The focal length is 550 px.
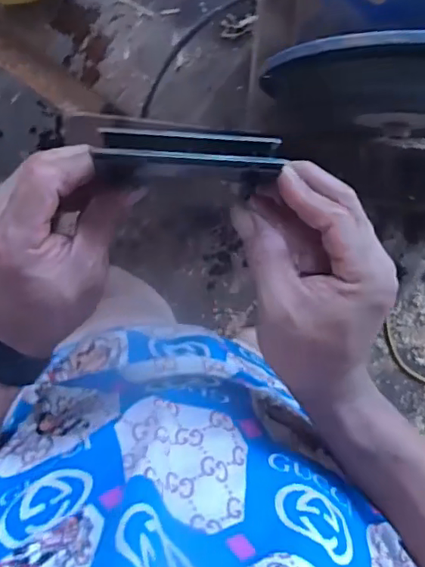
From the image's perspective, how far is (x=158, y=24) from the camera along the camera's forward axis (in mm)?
545

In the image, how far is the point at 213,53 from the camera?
55.1 centimetres

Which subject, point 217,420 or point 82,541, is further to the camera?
point 217,420

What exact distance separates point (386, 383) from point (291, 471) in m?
1.208

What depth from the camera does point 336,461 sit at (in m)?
0.375

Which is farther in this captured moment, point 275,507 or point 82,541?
point 275,507

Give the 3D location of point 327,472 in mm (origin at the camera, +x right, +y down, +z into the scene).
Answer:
(73, 115, 369)

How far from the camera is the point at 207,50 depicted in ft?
1.830

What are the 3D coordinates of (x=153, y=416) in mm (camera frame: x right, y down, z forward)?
(-36, 78, 355)

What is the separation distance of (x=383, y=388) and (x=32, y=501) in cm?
128.7

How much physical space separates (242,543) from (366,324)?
128 millimetres

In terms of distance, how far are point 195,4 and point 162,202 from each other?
83.1cm

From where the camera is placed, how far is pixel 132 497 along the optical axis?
0.291 meters

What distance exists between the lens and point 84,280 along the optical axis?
0.323 meters

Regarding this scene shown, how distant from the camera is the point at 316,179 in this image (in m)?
0.331

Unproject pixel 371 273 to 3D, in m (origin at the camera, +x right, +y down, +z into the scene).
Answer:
(0.088, -0.008, 0.306)

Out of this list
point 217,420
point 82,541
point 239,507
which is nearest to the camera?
point 82,541

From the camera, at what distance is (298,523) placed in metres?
0.324

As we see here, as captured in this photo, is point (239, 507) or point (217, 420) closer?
point (239, 507)

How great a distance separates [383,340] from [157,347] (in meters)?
1.084

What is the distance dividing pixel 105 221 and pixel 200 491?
0.159m

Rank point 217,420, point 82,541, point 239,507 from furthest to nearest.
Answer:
point 217,420, point 239,507, point 82,541

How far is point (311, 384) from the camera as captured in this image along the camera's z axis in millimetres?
338
